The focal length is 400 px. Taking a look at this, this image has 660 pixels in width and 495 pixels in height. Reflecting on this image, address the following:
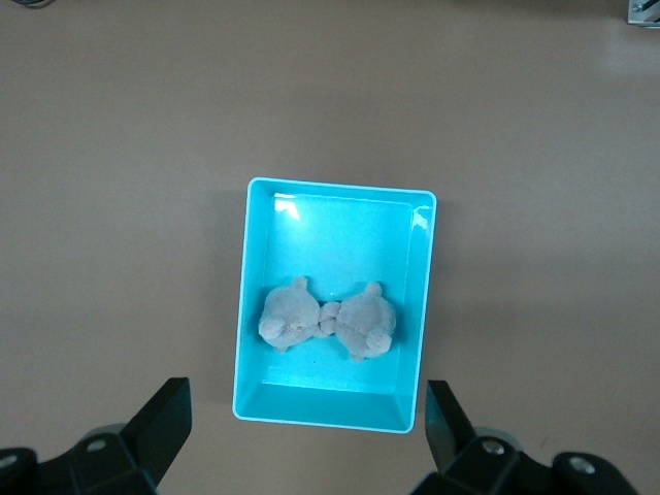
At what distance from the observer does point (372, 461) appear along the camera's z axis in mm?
636

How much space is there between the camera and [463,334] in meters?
0.62

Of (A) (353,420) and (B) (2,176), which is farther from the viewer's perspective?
(B) (2,176)

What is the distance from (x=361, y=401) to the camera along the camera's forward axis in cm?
60.0

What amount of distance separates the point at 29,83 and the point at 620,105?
0.90m

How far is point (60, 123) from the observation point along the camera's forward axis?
1.989 ft

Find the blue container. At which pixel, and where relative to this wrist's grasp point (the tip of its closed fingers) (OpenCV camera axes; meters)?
(252, 309), offset (-0.106, 0.021, 0.408)

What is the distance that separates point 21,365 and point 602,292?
0.92 m

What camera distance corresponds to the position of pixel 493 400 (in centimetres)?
62.9

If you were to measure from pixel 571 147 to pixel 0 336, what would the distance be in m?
0.94

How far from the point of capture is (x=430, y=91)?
0.60 metres

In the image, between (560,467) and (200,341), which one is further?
(200,341)

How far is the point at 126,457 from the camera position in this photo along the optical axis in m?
0.10

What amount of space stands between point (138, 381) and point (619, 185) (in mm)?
809

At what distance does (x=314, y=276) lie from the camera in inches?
24.37

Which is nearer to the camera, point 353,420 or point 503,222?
point 353,420

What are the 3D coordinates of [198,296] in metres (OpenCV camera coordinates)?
(-0.210, 0.069, 0.622)

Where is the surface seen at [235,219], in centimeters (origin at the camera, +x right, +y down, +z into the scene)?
(-15.0, -5.0, 61.4)
